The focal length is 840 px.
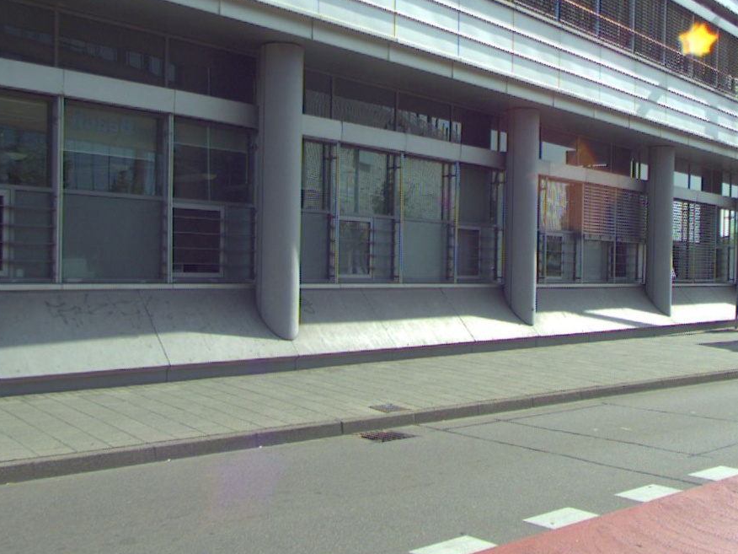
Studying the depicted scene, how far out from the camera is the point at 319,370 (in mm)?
11258

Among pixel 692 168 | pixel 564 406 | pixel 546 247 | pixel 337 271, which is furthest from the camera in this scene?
pixel 692 168

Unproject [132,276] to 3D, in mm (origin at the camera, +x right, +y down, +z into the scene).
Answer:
(-3036, -11, 10659)

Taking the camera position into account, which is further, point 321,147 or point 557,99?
point 557,99

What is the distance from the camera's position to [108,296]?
10.1 m

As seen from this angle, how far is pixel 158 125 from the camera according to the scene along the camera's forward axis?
436 inches

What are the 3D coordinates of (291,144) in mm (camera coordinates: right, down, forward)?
(-1062, -1735, 11371)

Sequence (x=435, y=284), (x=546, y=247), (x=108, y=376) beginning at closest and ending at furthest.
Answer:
1. (x=108, y=376)
2. (x=435, y=284)
3. (x=546, y=247)

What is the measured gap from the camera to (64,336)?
933 centimetres

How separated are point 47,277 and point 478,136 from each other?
29.0 ft

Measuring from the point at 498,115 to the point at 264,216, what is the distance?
6696 mm

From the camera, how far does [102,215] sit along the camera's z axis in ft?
33.9

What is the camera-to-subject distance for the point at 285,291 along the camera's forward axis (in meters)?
11.4

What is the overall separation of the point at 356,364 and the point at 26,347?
460 centimetres

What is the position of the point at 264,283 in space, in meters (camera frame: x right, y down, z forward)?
(-1.43, 0.09, 11.41)

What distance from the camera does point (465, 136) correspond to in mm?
15483

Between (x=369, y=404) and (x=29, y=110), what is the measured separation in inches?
231

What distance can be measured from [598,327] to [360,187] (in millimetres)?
6388

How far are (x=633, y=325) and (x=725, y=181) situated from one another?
8.39m

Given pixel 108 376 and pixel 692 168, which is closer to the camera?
pixel 108 376

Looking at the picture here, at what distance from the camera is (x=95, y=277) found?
1032cm

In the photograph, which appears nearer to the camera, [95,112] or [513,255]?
[95,112]

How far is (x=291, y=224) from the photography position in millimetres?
11388
